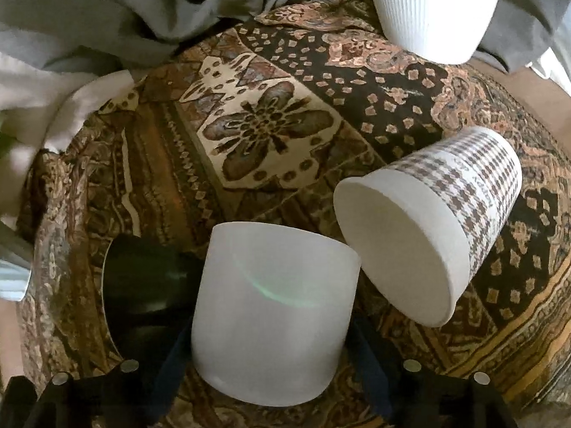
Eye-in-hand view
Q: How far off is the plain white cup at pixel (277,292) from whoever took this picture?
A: ~8.5 cm
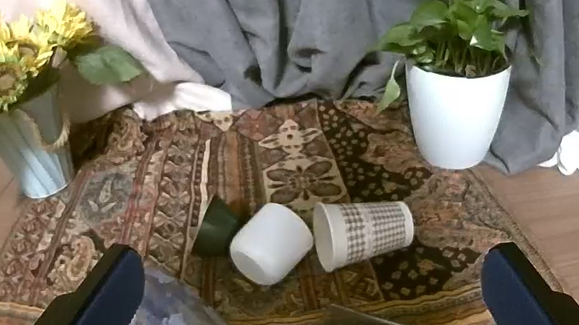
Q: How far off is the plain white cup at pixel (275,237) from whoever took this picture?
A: ~41.8 cm
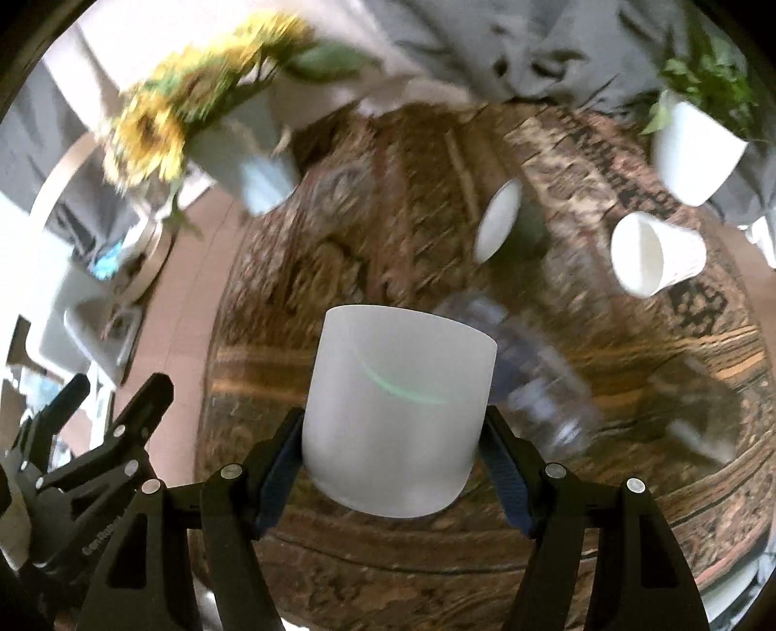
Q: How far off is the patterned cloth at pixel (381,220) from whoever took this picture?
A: ~30.6 cm
